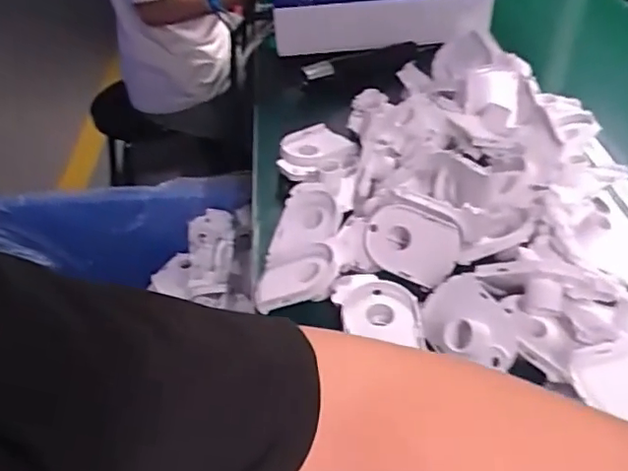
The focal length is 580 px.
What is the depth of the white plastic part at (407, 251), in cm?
55.5
